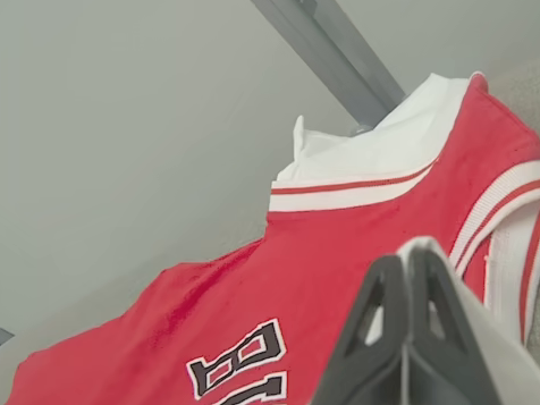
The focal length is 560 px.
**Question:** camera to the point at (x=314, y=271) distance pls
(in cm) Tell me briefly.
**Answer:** 27.0 cm, roughly.

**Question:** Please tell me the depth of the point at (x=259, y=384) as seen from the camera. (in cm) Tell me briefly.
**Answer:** 24.1 cm from the camera.

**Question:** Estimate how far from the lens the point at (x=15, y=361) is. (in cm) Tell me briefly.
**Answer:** Around 57.0 cm.

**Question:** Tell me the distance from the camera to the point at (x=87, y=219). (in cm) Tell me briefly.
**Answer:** 94.9 cm.

